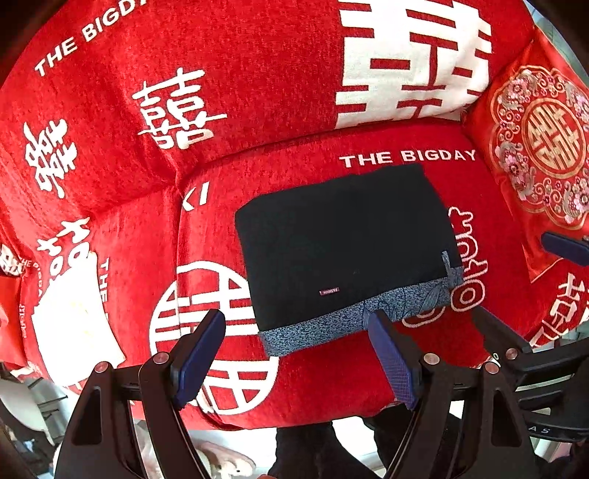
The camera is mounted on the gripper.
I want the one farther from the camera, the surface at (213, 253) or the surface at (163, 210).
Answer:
the surface at (163, 210)
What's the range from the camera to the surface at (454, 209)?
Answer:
Close to 310 millimetres.
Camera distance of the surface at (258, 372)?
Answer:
Its depth is about 294 millimetres.
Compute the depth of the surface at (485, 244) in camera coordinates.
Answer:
286 millimetres, roughly.
